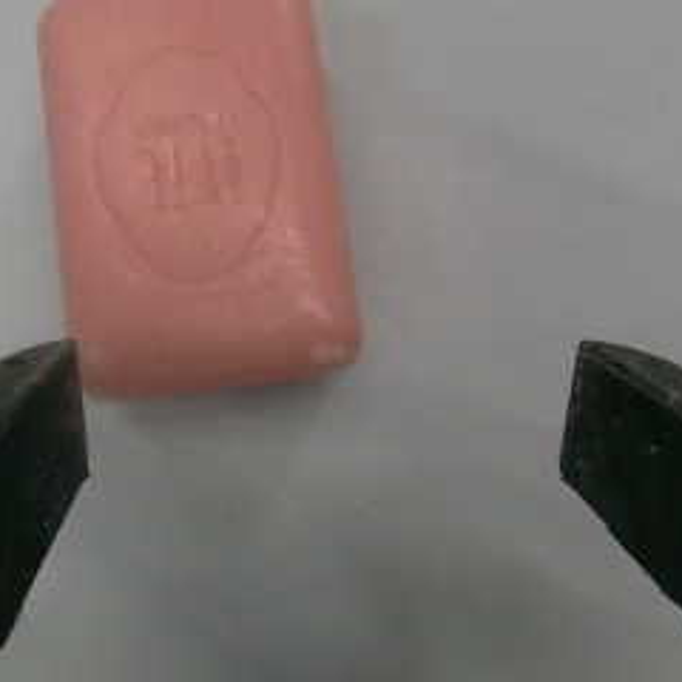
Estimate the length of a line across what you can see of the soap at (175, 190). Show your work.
True size ≈ 5.1 cm
Opposite edges: (55, 204), (335, 173)
Size in the image = √((335 - 55)² + (204 - 173)²) = 282 px
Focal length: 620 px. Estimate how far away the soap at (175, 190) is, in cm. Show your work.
Distance from the camera = focal length × true size / size in the image = 620 × 5.1 / 282 = 11.2 cm
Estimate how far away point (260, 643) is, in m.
0.12
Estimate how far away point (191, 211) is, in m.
0.11
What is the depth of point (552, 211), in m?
0.13
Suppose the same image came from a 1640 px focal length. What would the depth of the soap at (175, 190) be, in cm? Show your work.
Distance from the camera = focal length × true size / size in the image = 1640 × 5.1 / 282 = 29.7 cm
